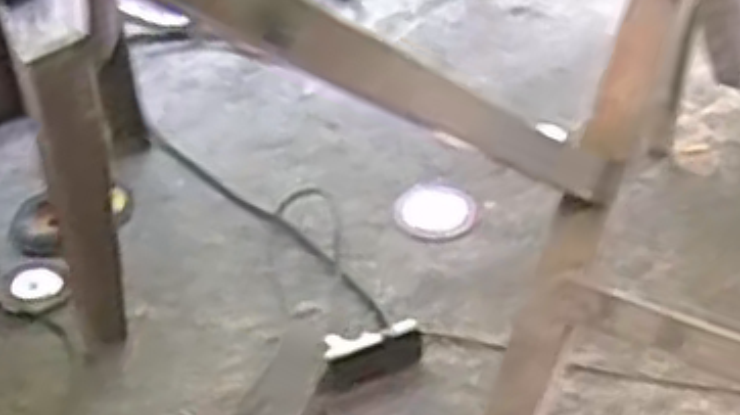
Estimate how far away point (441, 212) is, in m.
1.577
